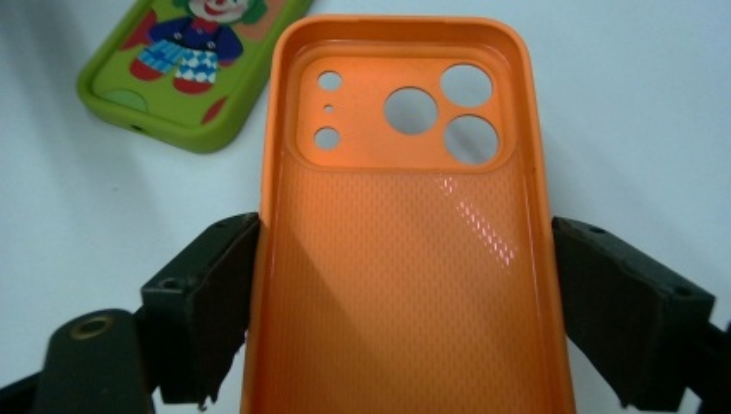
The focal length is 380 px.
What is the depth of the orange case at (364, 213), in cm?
8.7
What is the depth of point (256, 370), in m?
0.08
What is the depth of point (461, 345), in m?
0.08
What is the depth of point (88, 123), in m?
0.17
